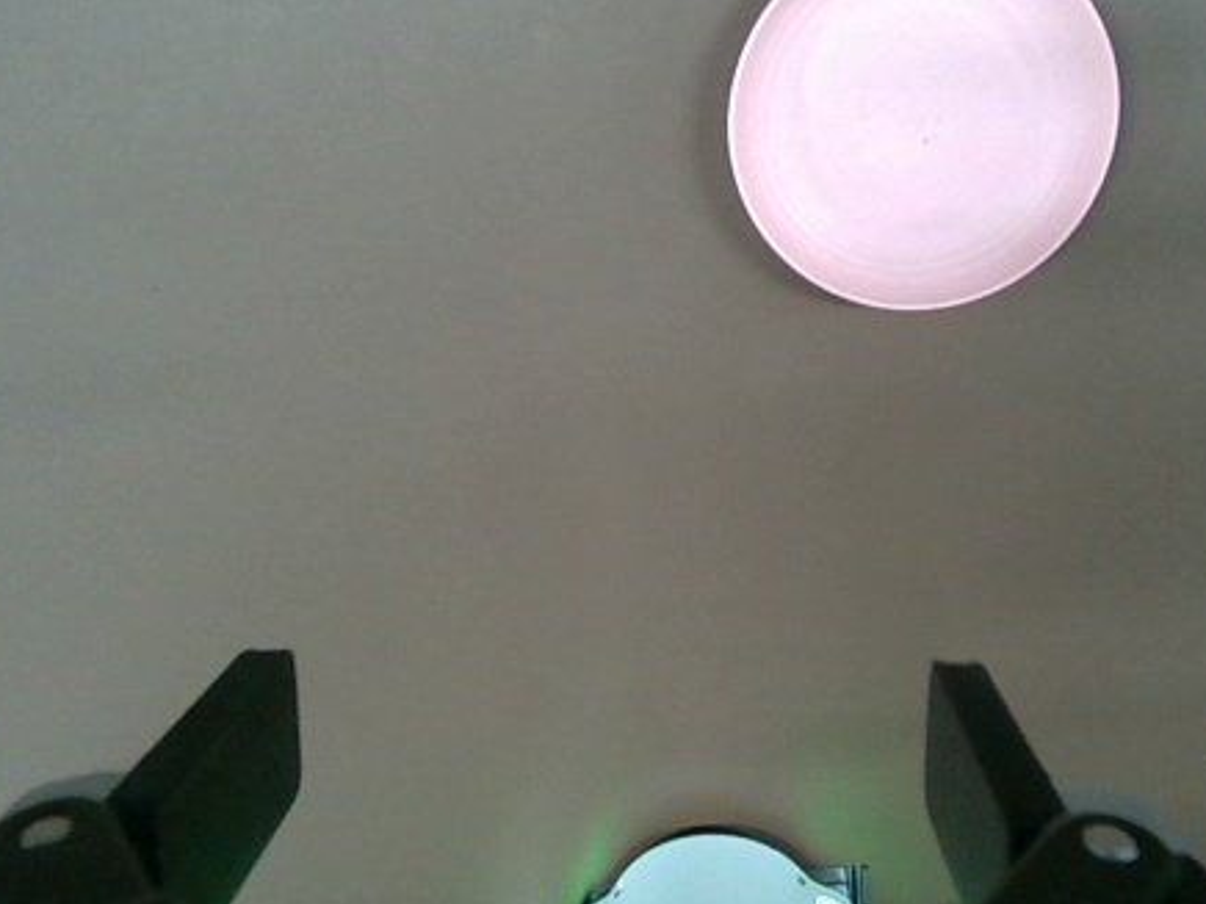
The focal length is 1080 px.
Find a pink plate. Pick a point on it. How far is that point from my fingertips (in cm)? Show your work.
Where the fingertips would meet: at (613, 723), depth ≈ 16.4 cm
Pink plate: at (928, 87), depth ≈ 55.6 cm
Ahead = object depth - fingertip depth = 55.6 - 16.4 = 39.2 cm
Right of the fingertips ≈ 13.9 cm
Down from the fingertips ≈ -18.3 cm
Distance = √(ahead² + right² + down²) = √(39.2² + 13.9² + (-18.3)²) = 45.4 cm
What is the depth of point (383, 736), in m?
0.698
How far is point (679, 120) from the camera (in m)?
0.572
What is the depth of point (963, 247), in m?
0.579
